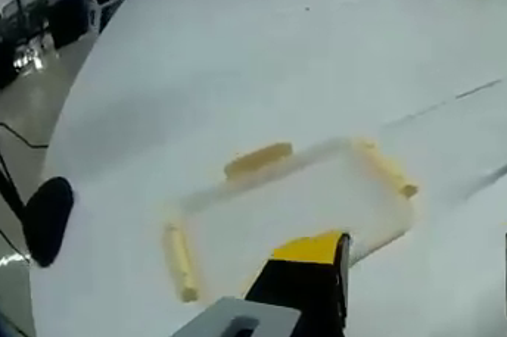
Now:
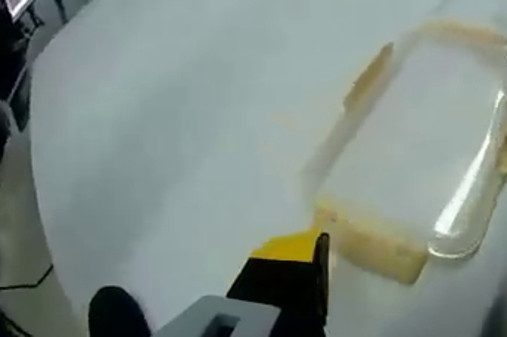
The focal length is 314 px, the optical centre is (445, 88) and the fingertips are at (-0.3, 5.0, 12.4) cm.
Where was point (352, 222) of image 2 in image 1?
[186, 248]
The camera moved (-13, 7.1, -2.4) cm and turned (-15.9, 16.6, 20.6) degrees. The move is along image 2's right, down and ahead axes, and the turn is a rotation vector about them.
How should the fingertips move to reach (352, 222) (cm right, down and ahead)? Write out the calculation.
Same point in image 1: (186, 248)
Lens distortion: too large to triangulate
Depth ≈ 15.4 cm
Right of the camera ≈ -5.0 cm
Down from the camera ≈ 7.3 cm
From the fingertips = (right, down, depth) − fingertips = (-5.0, 7.3, 15.4) − (-0.3, 5.0, 12.4) = (-4.7, 2.3, 3.0) cm
Would closing now pinch that exact spot? no
